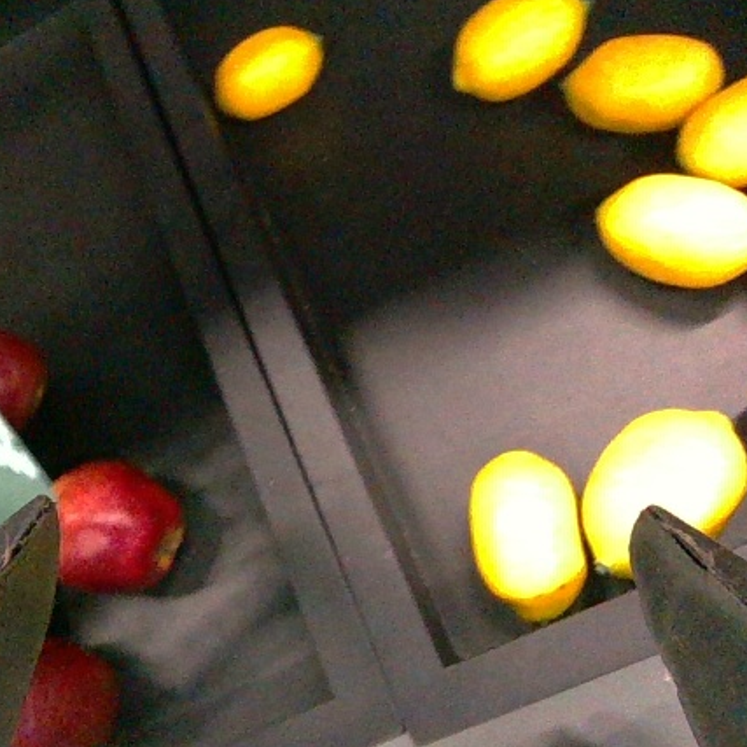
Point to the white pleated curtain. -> This photo doesn't show any white pleated curtain.
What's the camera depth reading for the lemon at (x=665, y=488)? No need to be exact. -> 13 in
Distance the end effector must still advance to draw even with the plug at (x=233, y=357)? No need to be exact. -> The camera can't see the plug from here.
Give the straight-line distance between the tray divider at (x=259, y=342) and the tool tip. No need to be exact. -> 12 in
